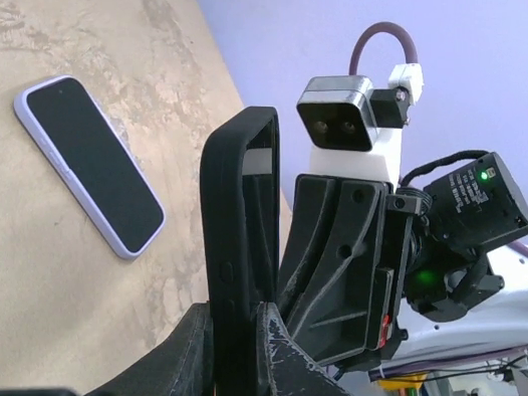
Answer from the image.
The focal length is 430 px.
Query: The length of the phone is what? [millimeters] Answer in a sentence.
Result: The span of the phone along its longest direction is 149mm.
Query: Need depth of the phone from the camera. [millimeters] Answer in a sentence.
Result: Seen from the camera, the phone lies at a depth of 328mm.
